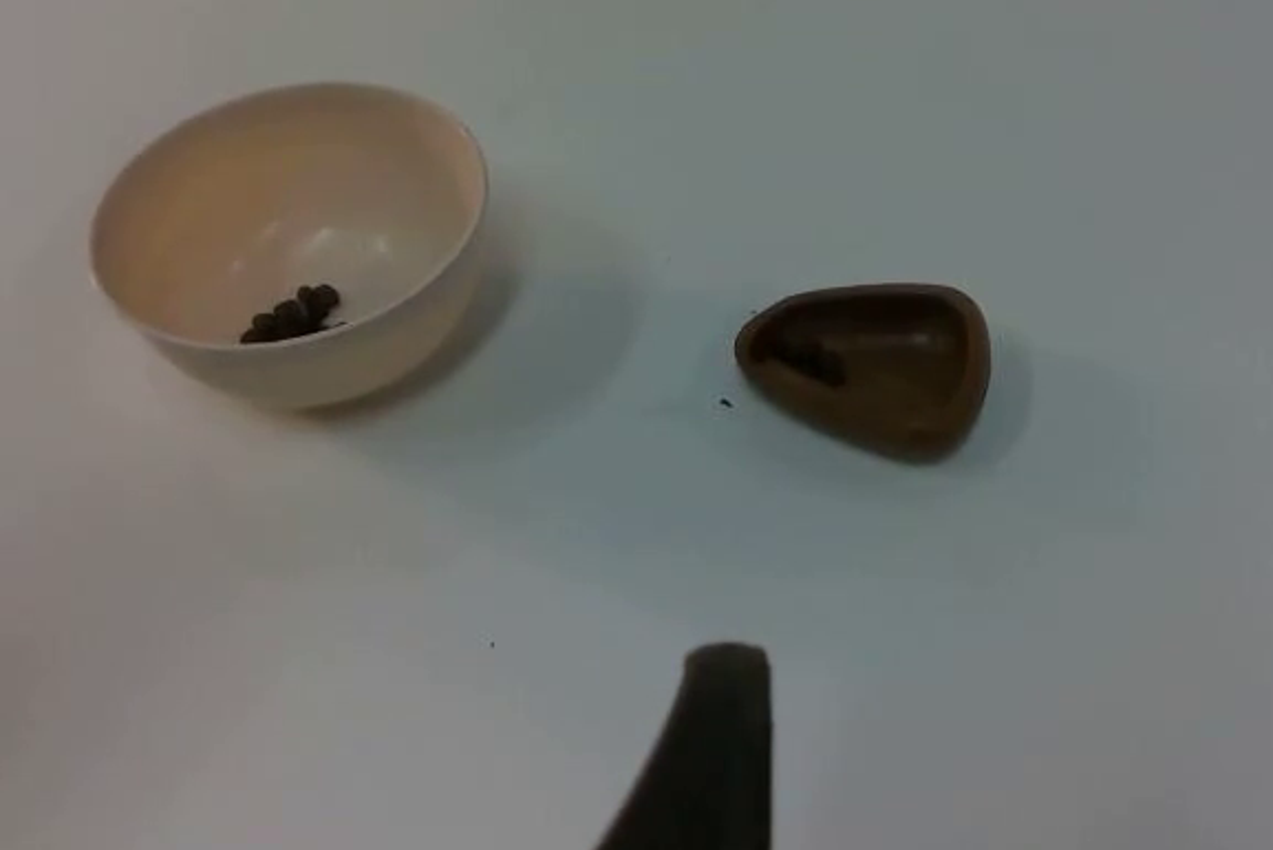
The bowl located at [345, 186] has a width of 13.8 cm.
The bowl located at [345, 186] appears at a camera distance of 56.6 cm.
